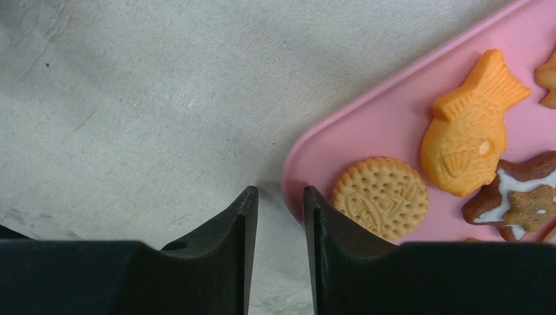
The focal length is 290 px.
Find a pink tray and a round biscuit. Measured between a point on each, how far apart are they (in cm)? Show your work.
Pink tray: pixel (387, 105), depth ≈ 13.1 cm
Round biscuit: pixel (380, 197), depth ≈ 13.9 cm
Difference in the image plane ≈ 4.3 cm
Depth difference = 13.9 − 13.1 = 0.8 cm
Distance = √(difference in the image plane² + depth difference²) = √(4.3² + 0.8²) = 4.4 cm
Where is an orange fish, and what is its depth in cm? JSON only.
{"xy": [469, 134], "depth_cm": 12.3}
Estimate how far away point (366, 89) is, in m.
0.132
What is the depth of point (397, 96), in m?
0.129
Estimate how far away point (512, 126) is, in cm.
13.1
